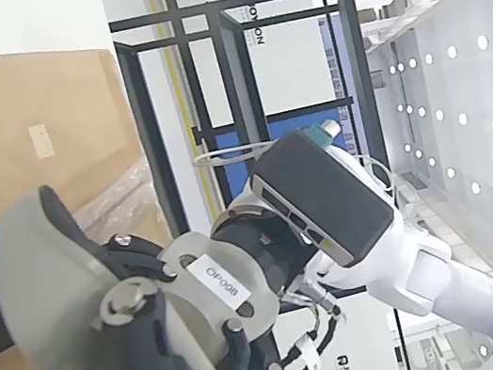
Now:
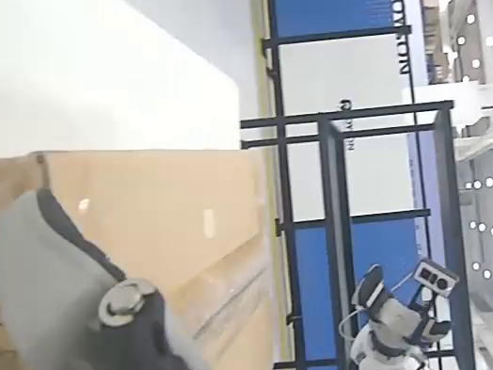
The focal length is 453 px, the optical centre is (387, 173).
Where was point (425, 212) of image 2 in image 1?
[348, 100]
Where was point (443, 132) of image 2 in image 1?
[347, 10]
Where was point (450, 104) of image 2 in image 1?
out of view
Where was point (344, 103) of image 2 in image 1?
out of view
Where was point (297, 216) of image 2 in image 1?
[216, 121]
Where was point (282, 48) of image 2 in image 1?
out of view
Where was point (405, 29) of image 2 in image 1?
out of view
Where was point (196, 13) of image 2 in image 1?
out of view
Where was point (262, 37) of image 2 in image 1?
out of view
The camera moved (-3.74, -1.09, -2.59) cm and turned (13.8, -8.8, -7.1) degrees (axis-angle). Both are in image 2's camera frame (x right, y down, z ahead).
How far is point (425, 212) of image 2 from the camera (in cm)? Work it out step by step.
In image 1: (348, 100)
Lens distortion: small
With the camera's turn undone = (348, 100) rotated by (-13.8, 8.8, 7.1) degrees = (420, 210)
Parallax in x = 420 - 425 = -5 px, too small to triangulate
Estimated depth ≈ 332.9 cm
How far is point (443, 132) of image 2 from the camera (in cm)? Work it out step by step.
In image 1: (347, 10)
Lens distortion: small
With the camera's turn undone = (347, 10) rotated by (-13.8, 8.8, 7.1) degrees = (430, 126)
Parallax in x = 430 - 443 = -13 px
Pixels from centre = 430 - 387 = 43 px
Depth = (focal length * move right - pixels from centre * move ahead) / parallax = (453 * (-3.74) - 43 * (-2.59)) / (-13) = (-1694.22 - (-111.37)) / (-13) = -1582.85 / (-13) = 121.8 cm
